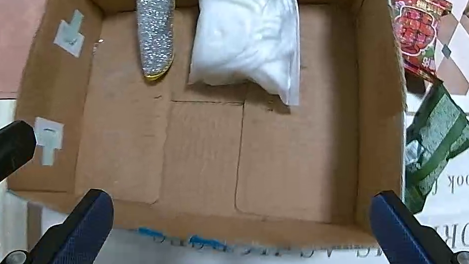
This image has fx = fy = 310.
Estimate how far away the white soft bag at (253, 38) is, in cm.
29.2
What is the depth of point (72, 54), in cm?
32.0
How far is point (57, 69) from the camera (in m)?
0.298
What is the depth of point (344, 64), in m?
0.311
